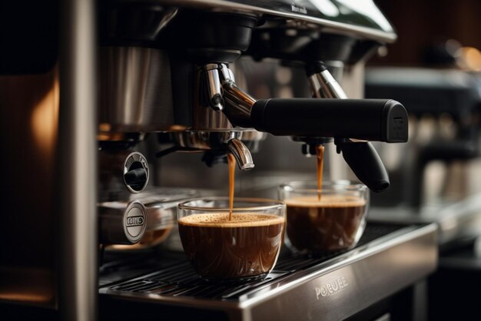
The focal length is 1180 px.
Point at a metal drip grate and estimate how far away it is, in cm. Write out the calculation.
Pixel: (195, 286)
Opposite edges: (110, 291), (400, 226)
Apparent size = sqrt((400 - 110)^2 + (291 - 226)^2) = 297 px
Real size: about 24.4 cm
Distance from the camera = focal length * real size / apparent size = 1180 * 24.4 / 297 = 96.9 cm
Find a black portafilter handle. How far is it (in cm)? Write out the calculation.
Pixel: (333, 118)
Opposite edges: (251, 114), (406, 122)
Apparent size = sqrt((406 - 251)^2 + (122 - 114)^2) = 155 px
Real size: about 11.6 cm
Distance from the camera = focal length * real size / apparent size = 1180 * 11.6 / 155 = 88.3 cm
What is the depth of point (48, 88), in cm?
87.7
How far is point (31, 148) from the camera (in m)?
0.888
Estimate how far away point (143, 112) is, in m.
0.931
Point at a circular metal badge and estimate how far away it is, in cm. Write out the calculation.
Pixel: (134, 221)
Opposite edges: (134, 242), (136, 201)
Apparent size = sqrt((136 - 134)^2 + (242 - 201)^2) = 41 px
Real size: about 3.4 cm
Distance from the camera = focal length * real size / apparent size = 1180 * 3.4 / 41 = 97.9 cm
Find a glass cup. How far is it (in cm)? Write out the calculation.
Pixel: (232, 236)
Opposite edges: (179, 234), (283, 239)
Apparent size = sqrt((283 - 179)^2 + (239 - 234)^2) = 104 px
Real size: about 8.3 cm
Distance from the camera = focal length * real size / apparent size = 1180 * 8.3 / 104 = 94.2 cm
